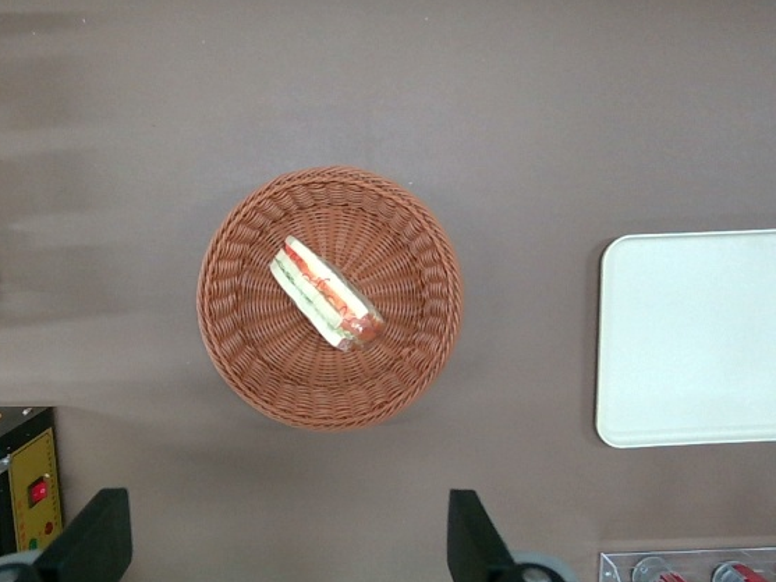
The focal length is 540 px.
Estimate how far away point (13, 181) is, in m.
0.59
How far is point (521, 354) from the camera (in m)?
0.64
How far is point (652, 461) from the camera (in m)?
0.66
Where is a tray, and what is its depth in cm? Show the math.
Position in the image: (687, 300)
Edges: (686, 234), (686, 443)
Apparent size = 443 - 234 = 209 px
Real size ≈ 25.1 cm
Distance = focal length * real size / apparent size = 540 * 25.1 / 209 = 64.9 cm
